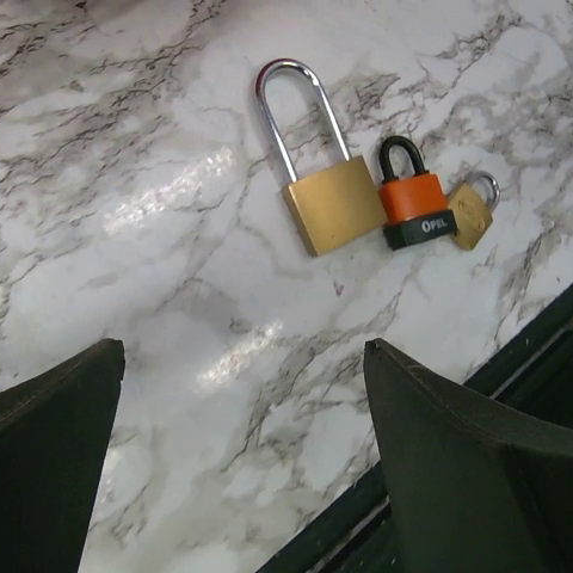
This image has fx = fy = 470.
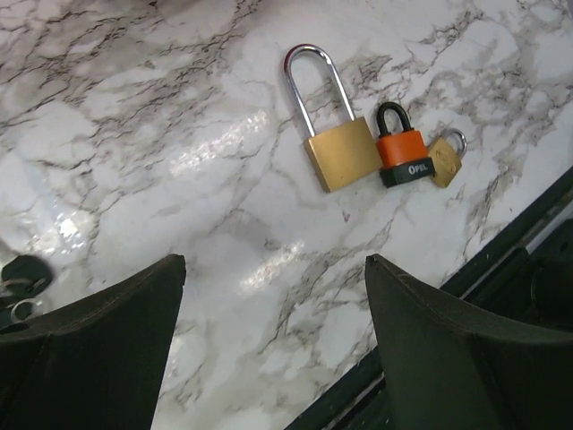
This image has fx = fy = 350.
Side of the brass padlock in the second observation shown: right.
